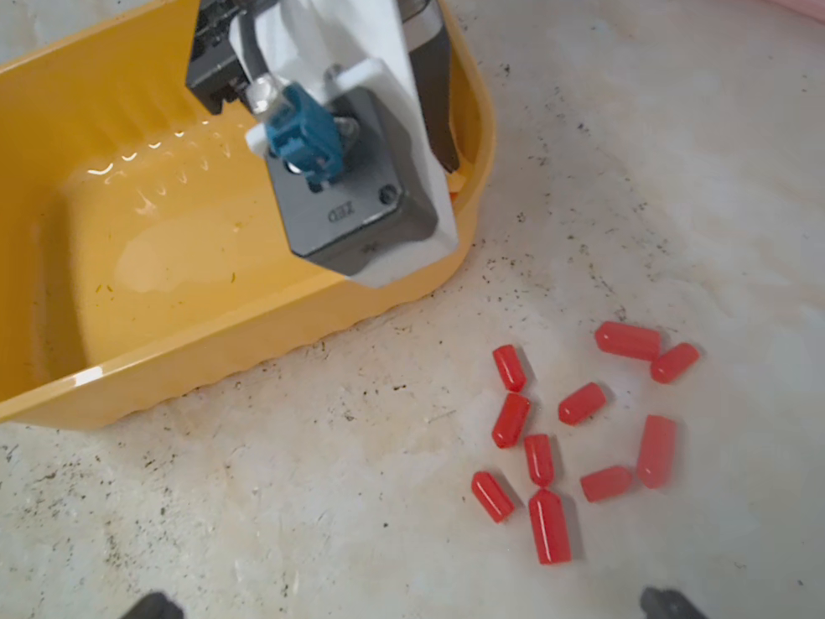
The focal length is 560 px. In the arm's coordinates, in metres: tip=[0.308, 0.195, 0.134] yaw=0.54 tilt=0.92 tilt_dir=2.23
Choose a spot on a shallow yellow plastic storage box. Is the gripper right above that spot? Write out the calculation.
Shallow yellow plastic storage box: pixel (92, 279)
Spot straight below the gripper: (469, 580)
Error right in the picture: about -0.184 m
Error up in the picture: about 0.122 m
Picture right, in the arm's axes = (cos(yaw), sin(yaw)) = (cos(0.54), sin(0.54)) = (0.858, 0.514)
Picture up, in the arm's axes = (-sin(yaw), cos(yaw)) = (-0.514, 0.858)
Move = error right * picture right + error up * picture up = -0.184 * (0.858, 0.514) + 0.122 * (-0.514, 0.858) = (-0.221, 0.010) m
Goal = tip + move = (0.308, 0.195) + (-0.221, 0.010) = (0.087, 0.205) m
Distance to move = sqrt((-0.221)^2 + 0.010^2) = 0.221 m
Lined up (within 0.02 m)? 0.221 >= 0.02, so no
